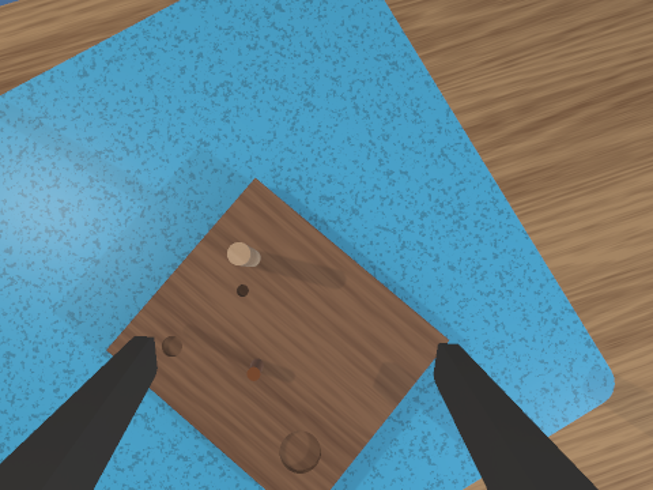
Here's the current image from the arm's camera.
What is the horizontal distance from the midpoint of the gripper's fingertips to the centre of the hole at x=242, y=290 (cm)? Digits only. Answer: 3
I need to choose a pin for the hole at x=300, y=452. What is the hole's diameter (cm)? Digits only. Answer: 2
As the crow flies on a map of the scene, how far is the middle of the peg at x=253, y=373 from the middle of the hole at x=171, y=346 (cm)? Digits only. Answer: 5
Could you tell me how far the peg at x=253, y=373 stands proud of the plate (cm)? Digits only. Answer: 2
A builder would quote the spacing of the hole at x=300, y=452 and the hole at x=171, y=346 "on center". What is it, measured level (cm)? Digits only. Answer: 8
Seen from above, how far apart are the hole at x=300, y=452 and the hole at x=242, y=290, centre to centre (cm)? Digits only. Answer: 9
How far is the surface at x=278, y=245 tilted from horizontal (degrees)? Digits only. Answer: 0
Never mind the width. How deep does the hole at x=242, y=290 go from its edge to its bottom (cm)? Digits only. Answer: 1
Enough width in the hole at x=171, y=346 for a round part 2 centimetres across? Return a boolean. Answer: false
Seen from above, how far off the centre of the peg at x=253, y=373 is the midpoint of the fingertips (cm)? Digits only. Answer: 3
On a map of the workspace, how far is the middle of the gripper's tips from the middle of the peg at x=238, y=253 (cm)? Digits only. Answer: 4
